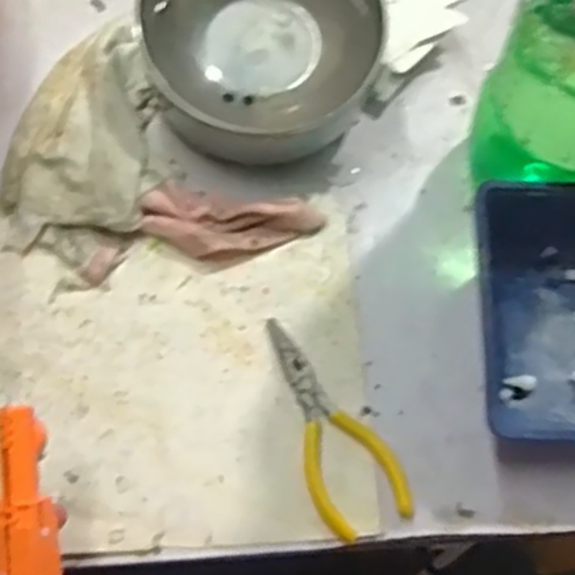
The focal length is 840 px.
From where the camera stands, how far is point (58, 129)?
0.51 m

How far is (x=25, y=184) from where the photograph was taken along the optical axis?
0.50 metres

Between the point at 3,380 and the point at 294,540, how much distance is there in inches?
7.02

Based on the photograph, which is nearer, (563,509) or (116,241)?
(563,509)

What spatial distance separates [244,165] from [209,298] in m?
0.10

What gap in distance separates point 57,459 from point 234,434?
94 mm

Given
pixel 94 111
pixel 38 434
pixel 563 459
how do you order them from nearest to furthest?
pixel 38 434 < pixel 563 459 < pixel 94 111

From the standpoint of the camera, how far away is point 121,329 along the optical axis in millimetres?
474

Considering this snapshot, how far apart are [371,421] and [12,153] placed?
267 mm

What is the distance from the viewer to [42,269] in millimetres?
486

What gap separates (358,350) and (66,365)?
164 mm

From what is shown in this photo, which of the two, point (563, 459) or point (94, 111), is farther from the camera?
point (94, 111)

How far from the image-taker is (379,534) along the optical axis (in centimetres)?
42.8

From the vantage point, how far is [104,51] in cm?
52.6

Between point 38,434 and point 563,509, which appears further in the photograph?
point 563,509

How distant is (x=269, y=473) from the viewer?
442 mm

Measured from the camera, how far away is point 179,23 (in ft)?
1.69

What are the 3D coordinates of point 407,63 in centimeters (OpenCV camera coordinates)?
(7.6, -14.3, 54.7)

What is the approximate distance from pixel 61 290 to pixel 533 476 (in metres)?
0.28

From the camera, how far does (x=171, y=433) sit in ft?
1.46

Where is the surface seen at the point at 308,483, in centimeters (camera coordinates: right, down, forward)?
(1.1, 10.2, 43.4)

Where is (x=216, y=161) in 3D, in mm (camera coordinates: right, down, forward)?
(-45, -78, 529)

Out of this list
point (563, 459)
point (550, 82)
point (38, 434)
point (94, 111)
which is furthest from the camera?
point (94, 111)
